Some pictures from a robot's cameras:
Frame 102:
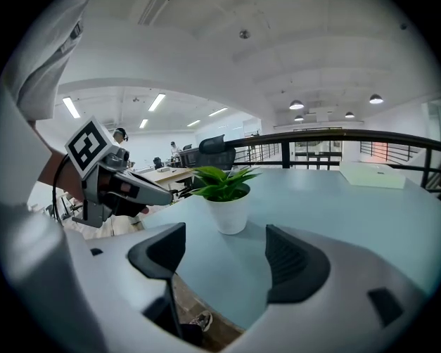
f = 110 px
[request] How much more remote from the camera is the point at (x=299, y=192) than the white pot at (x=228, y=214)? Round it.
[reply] approximately 14 cm
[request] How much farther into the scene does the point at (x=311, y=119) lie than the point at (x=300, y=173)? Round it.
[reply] approximately 403 cm
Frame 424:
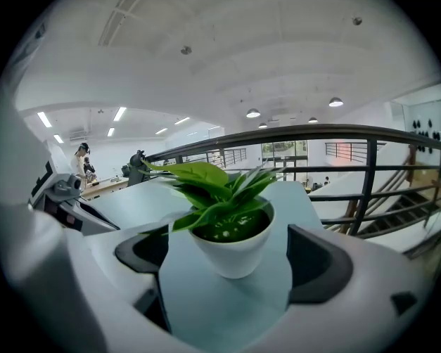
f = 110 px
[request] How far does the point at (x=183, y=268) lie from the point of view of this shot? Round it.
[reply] approximately 13 cm
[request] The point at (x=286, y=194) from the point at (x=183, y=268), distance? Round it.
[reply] approximately 34 cm
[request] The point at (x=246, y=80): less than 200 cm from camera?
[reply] no
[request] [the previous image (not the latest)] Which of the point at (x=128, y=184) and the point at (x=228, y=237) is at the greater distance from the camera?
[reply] the point at (x=228, y=237)
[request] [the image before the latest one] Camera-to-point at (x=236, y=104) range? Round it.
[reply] approximately 275 cm
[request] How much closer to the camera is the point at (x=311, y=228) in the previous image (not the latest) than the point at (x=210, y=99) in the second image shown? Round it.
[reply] 339 cm
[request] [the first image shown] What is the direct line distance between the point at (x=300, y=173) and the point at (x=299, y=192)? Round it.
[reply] approximately 28 cm
